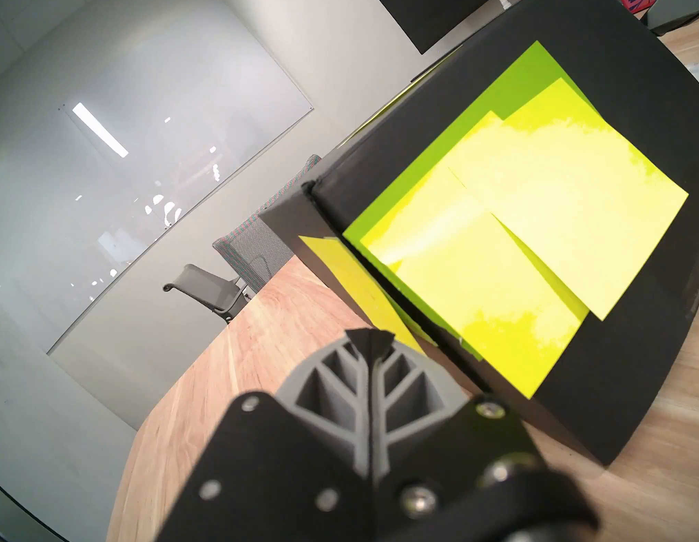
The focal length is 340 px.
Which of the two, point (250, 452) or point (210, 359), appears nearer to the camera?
point (250, 452)

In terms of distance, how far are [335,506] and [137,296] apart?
278.1 cm

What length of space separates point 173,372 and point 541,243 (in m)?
2.882

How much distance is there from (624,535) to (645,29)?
0.839 ft

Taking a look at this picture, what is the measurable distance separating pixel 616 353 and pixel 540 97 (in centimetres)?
10.6

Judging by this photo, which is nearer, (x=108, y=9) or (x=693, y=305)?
(x=693, y=305)

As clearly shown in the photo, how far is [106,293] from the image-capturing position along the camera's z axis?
228.5 centimetres

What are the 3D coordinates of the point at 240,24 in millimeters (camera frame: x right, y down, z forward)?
(-901, -1975, 2422)

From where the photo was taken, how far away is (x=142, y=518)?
37.7cm

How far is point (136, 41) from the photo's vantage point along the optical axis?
2.167 metres

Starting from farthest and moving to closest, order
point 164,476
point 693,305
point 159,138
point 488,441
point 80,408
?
point 159,138 > point 80,408 > point 164,476 > point 693,305 > point 488,441

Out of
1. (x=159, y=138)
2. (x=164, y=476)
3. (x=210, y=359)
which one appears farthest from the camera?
(x=159, y=138)

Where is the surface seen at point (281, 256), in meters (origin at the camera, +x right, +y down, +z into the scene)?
(-0.212, -0.042, 1.039)

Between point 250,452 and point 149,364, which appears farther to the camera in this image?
point 149,364

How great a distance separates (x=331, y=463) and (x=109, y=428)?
271.0 centimetres

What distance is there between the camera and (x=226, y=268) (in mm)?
2588

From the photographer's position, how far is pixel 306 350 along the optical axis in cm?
41.1

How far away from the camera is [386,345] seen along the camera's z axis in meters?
0.110

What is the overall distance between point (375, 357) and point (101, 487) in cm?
226.4

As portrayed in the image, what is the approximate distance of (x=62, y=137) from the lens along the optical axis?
206.6 cm

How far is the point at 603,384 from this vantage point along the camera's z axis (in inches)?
4.28

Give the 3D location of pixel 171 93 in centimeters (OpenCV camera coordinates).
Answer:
(-134.7, -130.6, 231.0)

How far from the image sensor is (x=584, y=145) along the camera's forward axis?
0.119 metres
